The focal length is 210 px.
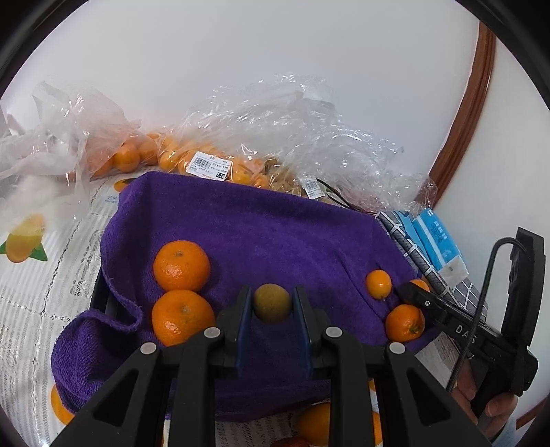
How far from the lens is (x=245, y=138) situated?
0.995ft

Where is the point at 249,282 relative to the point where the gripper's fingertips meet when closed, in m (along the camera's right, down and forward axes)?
(-0.018, 0.002, 0.046)

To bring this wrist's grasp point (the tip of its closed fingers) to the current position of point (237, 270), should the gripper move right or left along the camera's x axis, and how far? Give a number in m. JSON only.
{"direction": "left", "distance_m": 0.030}

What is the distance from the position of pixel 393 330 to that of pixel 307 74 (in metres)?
0.412

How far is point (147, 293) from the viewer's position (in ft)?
0.429

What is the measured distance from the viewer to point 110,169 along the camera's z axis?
21.2 centimetres

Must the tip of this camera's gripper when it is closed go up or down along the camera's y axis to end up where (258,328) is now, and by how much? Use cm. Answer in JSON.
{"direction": "down", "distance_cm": 3.2}

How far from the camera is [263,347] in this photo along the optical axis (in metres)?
0.137

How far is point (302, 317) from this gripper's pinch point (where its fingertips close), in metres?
0.045

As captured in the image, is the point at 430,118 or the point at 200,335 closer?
the point at 200,335

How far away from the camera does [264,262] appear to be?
0.199 m

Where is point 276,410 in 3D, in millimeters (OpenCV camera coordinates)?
(3, 98, 91)

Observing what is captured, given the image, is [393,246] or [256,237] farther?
[393,246]

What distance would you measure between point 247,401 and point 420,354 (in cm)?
21.8

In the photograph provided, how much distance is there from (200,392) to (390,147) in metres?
0.421

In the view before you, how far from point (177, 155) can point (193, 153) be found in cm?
2.2

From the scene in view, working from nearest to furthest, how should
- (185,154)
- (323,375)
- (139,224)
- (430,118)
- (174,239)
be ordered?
(323,375) < (139,224) < (174,239) < (185,154) < (430,118)

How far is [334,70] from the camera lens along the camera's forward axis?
294 millimetres

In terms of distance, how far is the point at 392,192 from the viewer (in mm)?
450

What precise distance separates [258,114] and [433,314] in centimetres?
36.5

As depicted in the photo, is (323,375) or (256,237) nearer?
(323,375)

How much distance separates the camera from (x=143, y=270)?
14.2 centimetres

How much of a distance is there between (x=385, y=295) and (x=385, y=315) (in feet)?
0.075

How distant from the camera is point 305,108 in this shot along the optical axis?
32.9cm

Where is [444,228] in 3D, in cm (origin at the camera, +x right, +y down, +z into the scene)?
(34.1, -2.0, 31.4)

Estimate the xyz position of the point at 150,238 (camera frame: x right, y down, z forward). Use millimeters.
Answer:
(-108, 0, 166)

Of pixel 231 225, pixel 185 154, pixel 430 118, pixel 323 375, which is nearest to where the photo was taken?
pixel 323 375
